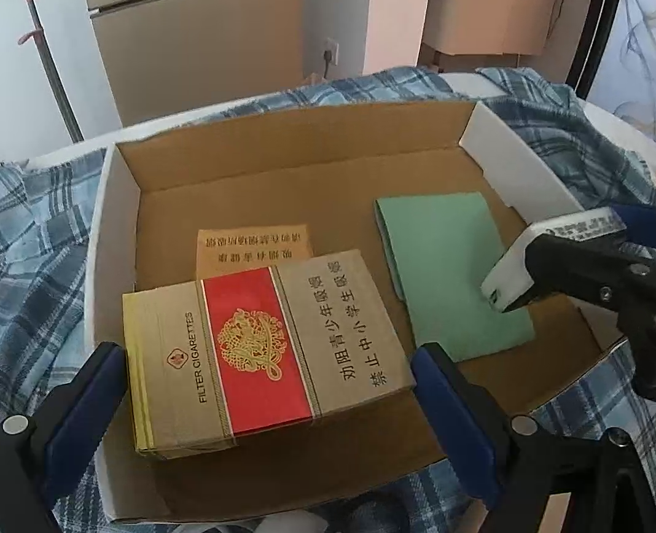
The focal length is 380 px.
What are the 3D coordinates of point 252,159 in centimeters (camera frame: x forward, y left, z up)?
(21.5, 4.4, 6.4)

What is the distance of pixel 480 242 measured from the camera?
200 millimetres

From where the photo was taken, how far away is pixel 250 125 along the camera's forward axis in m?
0.199

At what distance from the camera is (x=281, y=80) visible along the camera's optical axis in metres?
0.955

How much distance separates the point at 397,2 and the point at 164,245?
3.869 ft

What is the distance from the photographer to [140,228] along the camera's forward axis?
19.1 cm

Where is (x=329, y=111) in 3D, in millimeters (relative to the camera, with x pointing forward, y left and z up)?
(209, -3, 90)

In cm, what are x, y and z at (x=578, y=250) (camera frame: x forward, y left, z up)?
(10.8, -8.6, 0.4)

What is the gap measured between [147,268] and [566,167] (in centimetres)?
30.6

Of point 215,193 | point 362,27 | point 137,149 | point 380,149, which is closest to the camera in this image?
point 137,149

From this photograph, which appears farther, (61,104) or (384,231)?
(61,104)

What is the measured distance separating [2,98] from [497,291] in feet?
5.281

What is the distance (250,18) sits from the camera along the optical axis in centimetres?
76.4

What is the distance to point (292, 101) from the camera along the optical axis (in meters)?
0.286

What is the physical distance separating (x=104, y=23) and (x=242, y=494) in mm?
912

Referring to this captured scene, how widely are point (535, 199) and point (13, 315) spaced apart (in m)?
0.305

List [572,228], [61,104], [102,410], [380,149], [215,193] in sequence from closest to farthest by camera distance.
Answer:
[102,410], [572,228], [215,193], [380,149], [61,104]

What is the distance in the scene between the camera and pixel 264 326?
119 millimetres

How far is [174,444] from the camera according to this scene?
0.303 feet

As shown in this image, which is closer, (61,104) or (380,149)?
(380,149)

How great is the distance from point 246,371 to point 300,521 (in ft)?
0.164

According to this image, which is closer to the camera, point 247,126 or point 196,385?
point 196,385

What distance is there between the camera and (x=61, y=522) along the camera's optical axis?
0.327 feet
